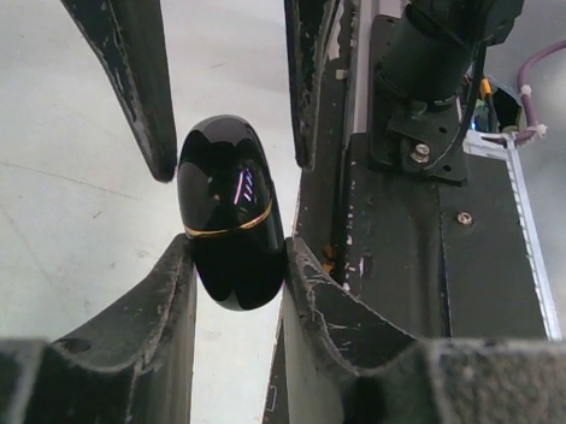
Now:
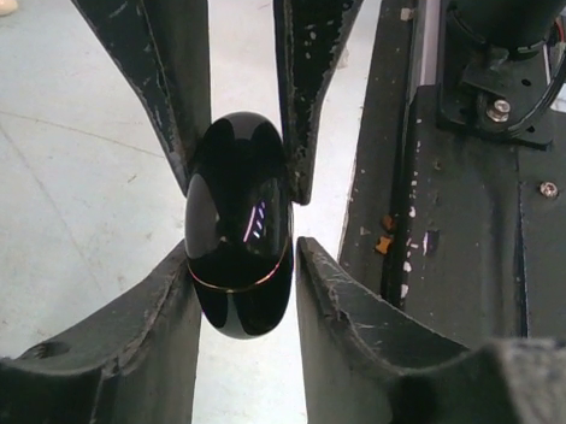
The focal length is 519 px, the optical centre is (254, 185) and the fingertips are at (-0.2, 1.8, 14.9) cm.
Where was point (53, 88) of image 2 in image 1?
[23, 136]
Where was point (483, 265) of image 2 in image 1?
[411, 284]
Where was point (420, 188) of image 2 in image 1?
[356, 220]
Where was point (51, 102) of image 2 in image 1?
[20, 148]
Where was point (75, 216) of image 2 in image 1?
[44, 248]
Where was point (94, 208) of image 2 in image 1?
[62, 242]
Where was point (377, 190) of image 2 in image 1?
[319, 224]
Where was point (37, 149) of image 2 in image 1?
[8, 190]
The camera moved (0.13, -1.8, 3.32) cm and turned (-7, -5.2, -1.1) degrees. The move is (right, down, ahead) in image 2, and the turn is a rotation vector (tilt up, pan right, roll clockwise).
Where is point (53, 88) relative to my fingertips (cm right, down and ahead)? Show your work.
Same point in image 1: (23, 136)
Lens distortion: small
Without the rotation = (23, 136) rotated by (7, 5.2, 1.1) degrees = (75, 70)
Disparity in x = 75 - 53 = 22 px
Pixels from centre = 75 - 254 = -179 px
Depth = (focal length * move right - pixels from centre * move ahead) / disparity = (519 * 0.13 - (-179) * 3.32) / 22 = (67.47 - (-594.28)) / 22 = 661.75 / 22 = 30.1 cm
Right of the camera = (x - centre x) * depth / focal length = (53 - 254) * 30.1 / 519 = -11.7 cm
Down from the camera = (y - centre y) * depth / focal length = (88 - 185) * 30.1 / 519 = -5.6 cm
Offset = (right, down, depth) - fingertips = (-11.7, -5.6, 30.1) - (-0.2, 1.8, 14.9) = (-11.5, -7.4, 15.2) cm
Between the fingers? no
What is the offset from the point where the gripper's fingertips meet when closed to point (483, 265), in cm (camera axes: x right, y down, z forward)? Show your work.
Same point in image 1: (411, 284)
Lens distortion: small
Without the rotation = (411, 284) rotated by (7, 5.2, 1.1) degrees = (460, 225)
Disparity in y = 225 - 265 = -40 px
Pixels from centre = 225 - 185 = 40 px
Depth = (focal length * move down - pixels from centre * move ahead) / disparity = (519 * (-1.8) - 40 * 3.32) / (-40) = (-934.2 - 132.8) / (-40) = -1067 / (-40) = 26.7 cm
Right of the camera = (x - centre x) * depth / focal length = (483 - 254) * 26.7 / 519 = 11.8 cm
Down from the camera = (y - centre y) * depth / focal length = (265 - 185) * 26.7 / 519 = 4.1 cm
Offset = (right, down, depth) - fingertips = (11.8, 4.1, 26.7) - (-0.2, 1.8, 14.9) = (12.0, 2.3, 11.8) cm
Between the fingers? no
